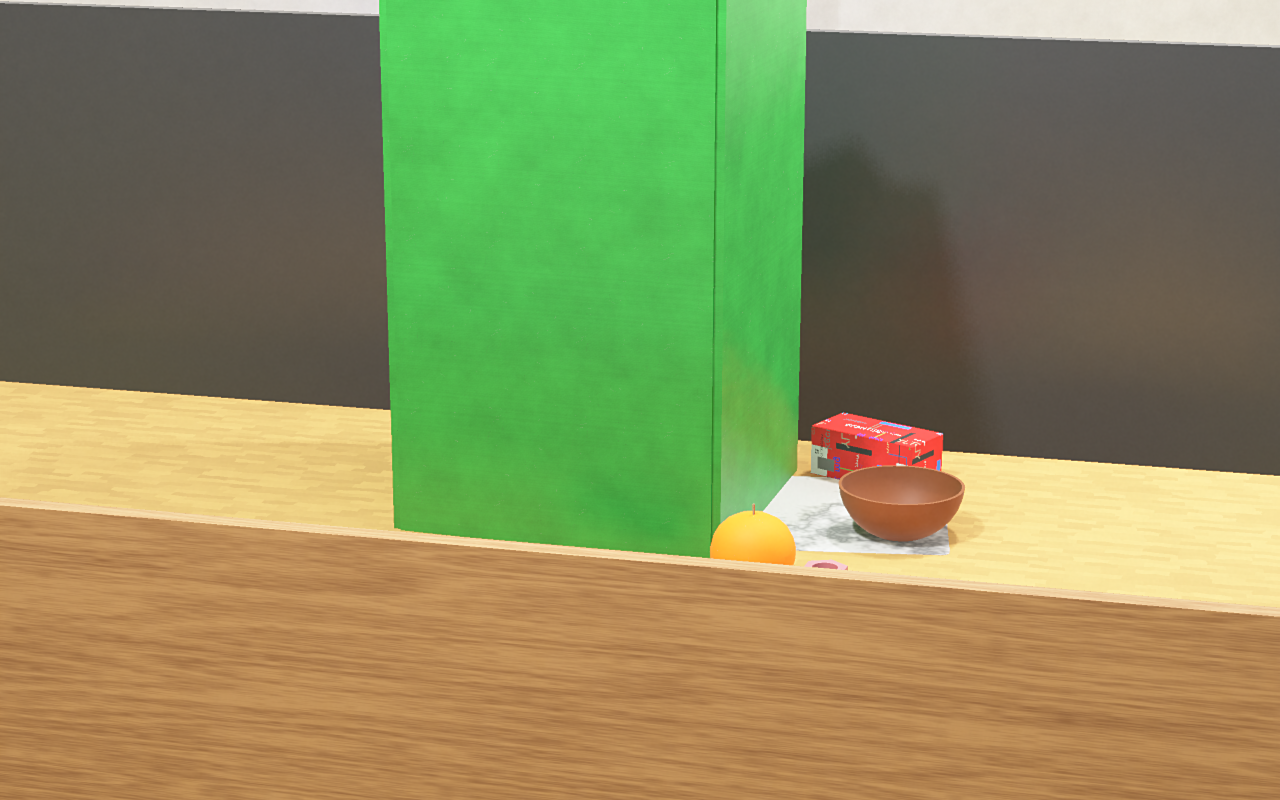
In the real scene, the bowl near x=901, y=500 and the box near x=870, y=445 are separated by 0.10 metres, point to point.
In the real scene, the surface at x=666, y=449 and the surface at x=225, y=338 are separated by 1.01 metres, point to point.
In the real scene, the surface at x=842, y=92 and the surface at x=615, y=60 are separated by 0.68 metres, point to point.
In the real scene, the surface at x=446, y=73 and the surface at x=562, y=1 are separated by 0.14 metres, point to point.
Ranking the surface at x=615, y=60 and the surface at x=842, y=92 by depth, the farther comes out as the surface at x=842, y=92.
